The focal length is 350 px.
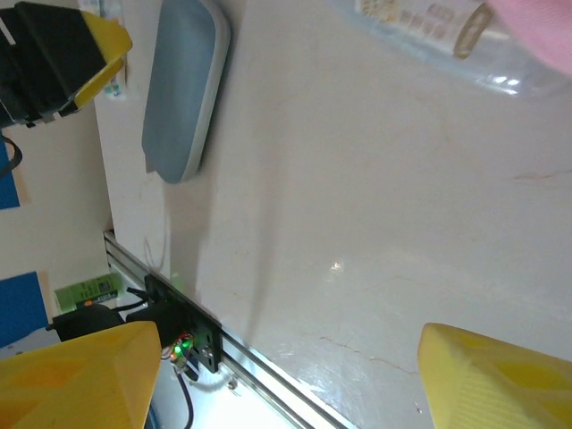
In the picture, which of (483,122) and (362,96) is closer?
(483,122)

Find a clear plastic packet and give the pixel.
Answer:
[438,27]

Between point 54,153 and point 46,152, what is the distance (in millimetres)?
13

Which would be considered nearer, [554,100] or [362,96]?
[554,100]

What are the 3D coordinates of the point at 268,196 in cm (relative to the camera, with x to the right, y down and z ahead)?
(-1.3, -1.6, 30.1)

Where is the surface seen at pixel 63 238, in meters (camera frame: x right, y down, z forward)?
(-0.418, 0.045, 0.661)

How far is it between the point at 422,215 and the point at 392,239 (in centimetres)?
2.6

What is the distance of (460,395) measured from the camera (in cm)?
7.3

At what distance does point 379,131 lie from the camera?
0.210 meters

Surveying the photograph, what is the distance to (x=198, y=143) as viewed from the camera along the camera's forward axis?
33.4cm

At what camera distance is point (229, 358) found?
1.388 feet

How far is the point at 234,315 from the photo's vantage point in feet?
1.271

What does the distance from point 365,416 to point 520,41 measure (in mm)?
263

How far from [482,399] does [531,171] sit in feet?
0.430

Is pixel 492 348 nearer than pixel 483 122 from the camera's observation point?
Yes

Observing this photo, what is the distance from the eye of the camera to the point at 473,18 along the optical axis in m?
0.150

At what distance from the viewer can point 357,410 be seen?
10.85 inches

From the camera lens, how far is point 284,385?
34.3cm
